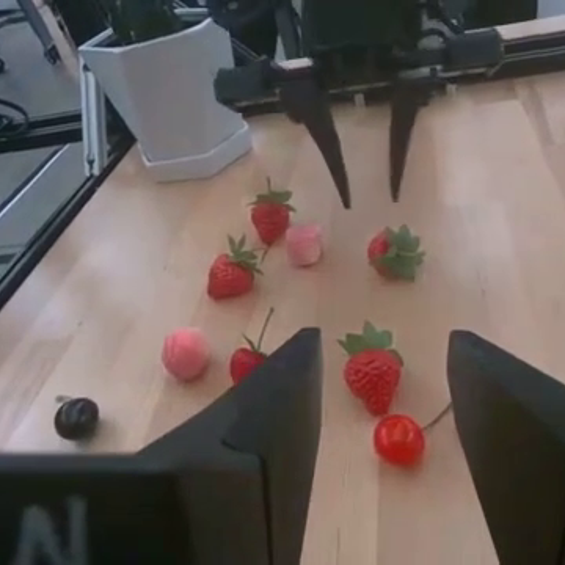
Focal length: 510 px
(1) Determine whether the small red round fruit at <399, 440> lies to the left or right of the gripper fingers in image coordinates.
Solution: right
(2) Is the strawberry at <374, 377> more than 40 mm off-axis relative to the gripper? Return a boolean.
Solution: true
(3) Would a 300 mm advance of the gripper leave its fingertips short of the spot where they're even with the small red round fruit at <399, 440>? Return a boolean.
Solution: false
